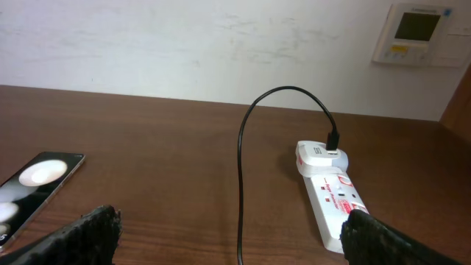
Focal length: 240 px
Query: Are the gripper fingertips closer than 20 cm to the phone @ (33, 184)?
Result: no
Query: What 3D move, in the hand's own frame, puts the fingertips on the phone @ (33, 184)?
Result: 27.1 cm left, 12.6 cm down, 18.7 cm forward
